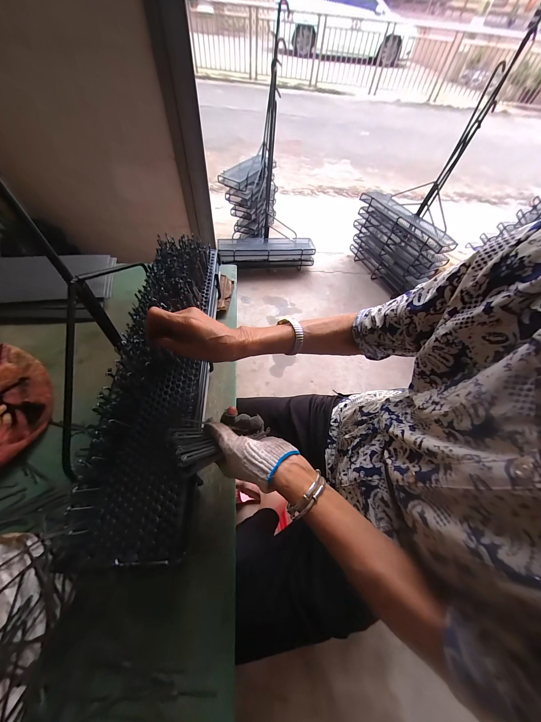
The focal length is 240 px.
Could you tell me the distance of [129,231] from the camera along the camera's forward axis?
1.491 meters

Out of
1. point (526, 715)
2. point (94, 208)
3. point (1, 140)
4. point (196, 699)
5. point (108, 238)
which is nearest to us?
point (526, 715)

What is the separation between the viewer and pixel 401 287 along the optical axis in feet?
5.241

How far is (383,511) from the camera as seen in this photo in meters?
0.331

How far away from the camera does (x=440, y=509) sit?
0.229m

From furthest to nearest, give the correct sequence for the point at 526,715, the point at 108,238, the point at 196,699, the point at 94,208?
the point at 108,238 → the point at 94,208 → the point at 196,699 → the point at 526,715

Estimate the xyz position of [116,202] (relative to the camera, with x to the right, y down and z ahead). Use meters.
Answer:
(-0.851, -0.875, 1.321)

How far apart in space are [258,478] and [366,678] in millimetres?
922

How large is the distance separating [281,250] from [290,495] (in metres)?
1.569

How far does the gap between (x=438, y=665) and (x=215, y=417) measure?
390 millimetres

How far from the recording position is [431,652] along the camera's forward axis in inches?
8.68

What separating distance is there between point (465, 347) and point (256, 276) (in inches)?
58.80

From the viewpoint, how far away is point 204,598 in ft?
1.122

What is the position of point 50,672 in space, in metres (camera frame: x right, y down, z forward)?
(-0.257, 0.364, 0.280)

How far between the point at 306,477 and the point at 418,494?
0.117 m

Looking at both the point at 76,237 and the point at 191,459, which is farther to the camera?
the point at 76,237

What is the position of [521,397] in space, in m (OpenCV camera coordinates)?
(0.181, 0.026, 0.172)

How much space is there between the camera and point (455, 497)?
21.2 cm

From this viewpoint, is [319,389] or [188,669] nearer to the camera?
[188,669]

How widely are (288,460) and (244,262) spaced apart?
1.516 metres

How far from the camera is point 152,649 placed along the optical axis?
30.1 centimetres

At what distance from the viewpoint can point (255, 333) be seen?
14.57 inches

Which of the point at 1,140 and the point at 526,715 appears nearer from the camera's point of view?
the point at 526,715
